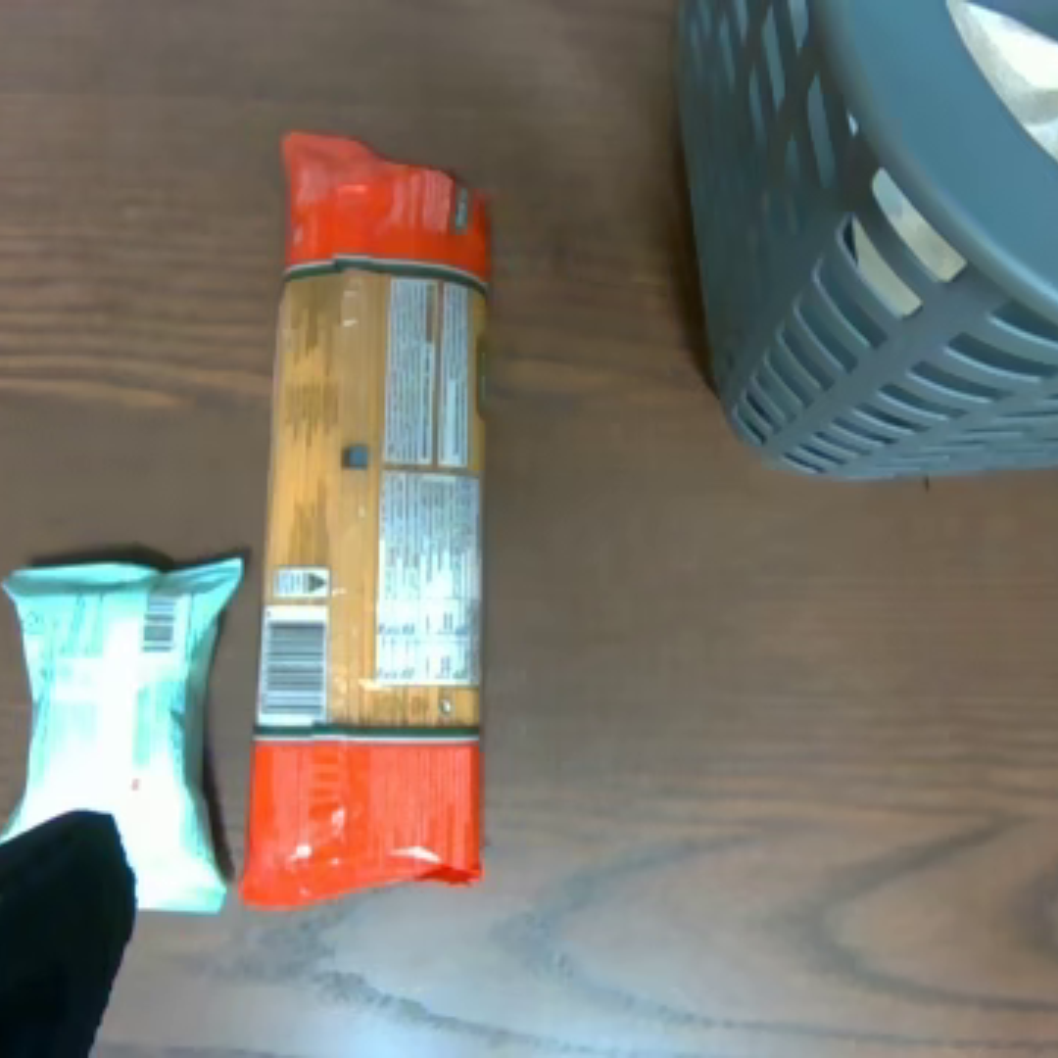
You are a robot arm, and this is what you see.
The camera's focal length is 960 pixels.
Question: The orange-ended packet seen at [368, 736]: how wide? I need it in m. Digits only.
Answer: 0.080

